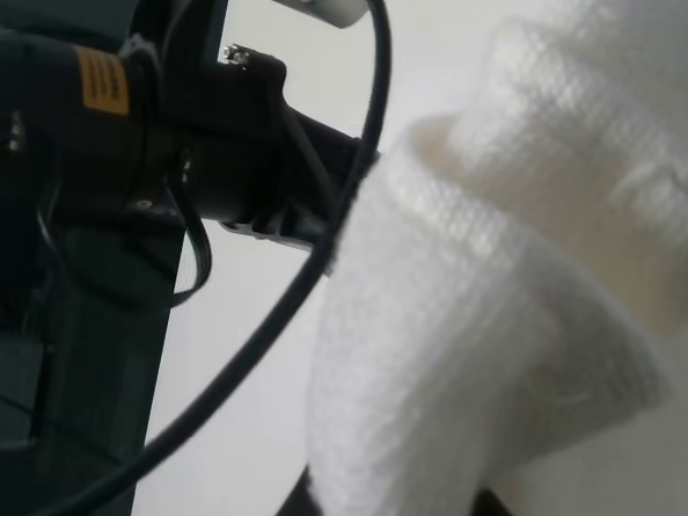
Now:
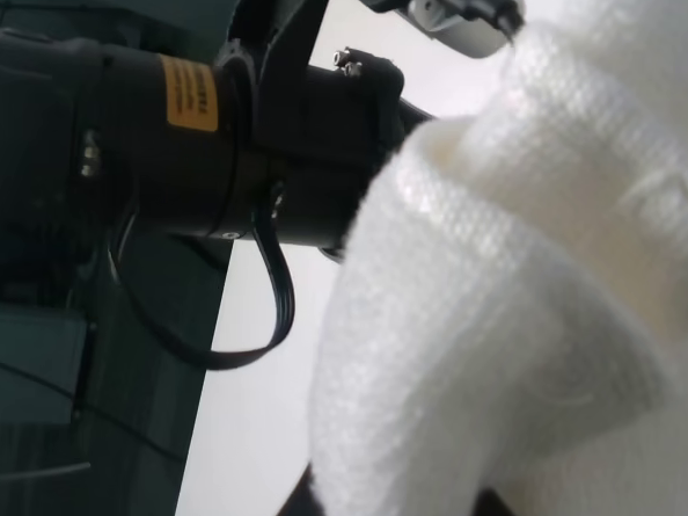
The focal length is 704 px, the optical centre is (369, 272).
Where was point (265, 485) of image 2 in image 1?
[217, 479]
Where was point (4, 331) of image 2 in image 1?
out of view
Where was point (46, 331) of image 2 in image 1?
[2, 354]
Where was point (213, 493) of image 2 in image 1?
[167, 493]
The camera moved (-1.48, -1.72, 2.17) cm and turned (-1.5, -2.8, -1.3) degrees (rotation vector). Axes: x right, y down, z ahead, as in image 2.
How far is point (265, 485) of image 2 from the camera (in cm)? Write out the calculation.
Same point in image 1: (217, 479)
Lens distortion: small
Without the rotation = (217, 479) rotated by (1.5, 2.8, 1.3) degrees = (249, 454)
Disparity in y = 454 - 485 = -31 px
Pixels from centre = 454 - 272 = 182 px
Depth = (focal length * move down - pixels from centre * move ahead) / disparity = (704 * (-1.72) - 182 * 2.17) / (-31) = (-1210.88 - 394.94) / (-31) = -1605.82 / (-31) = 51.8 cm
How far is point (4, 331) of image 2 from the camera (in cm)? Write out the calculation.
Same point in image 1: out of view, so can't triangulate
Estimated depth ~ 251.6 cm
